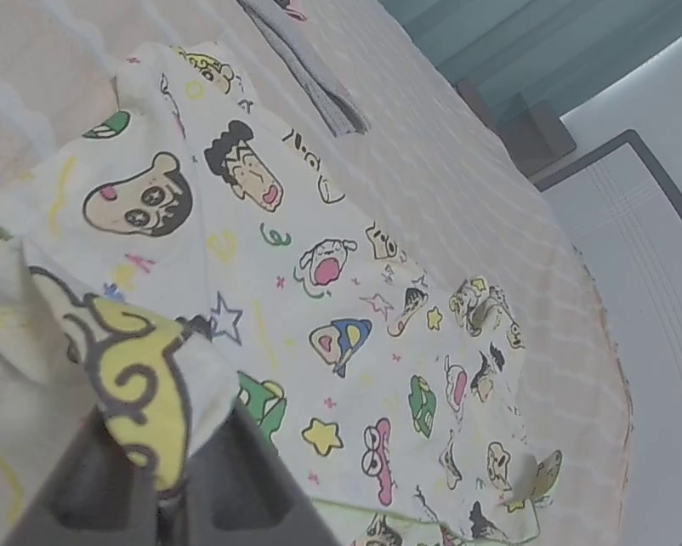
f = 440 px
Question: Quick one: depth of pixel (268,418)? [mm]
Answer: roughly 222 millimeters

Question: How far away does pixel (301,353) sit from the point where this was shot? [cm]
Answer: roughly 26.0 centimeters

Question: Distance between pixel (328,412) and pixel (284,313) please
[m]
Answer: roughly 0.063 meters

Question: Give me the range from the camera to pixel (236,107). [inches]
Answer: roughly 10.5 inches

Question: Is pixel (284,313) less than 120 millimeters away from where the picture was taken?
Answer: no

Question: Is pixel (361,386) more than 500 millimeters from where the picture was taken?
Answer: no

